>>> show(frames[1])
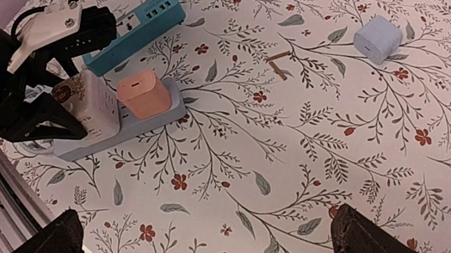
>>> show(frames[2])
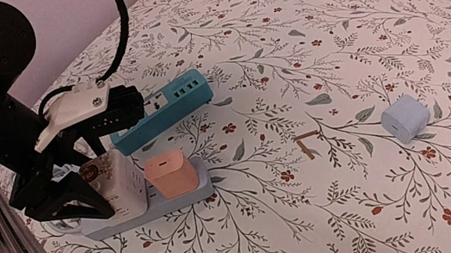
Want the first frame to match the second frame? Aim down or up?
up

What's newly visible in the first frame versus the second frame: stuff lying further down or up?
down

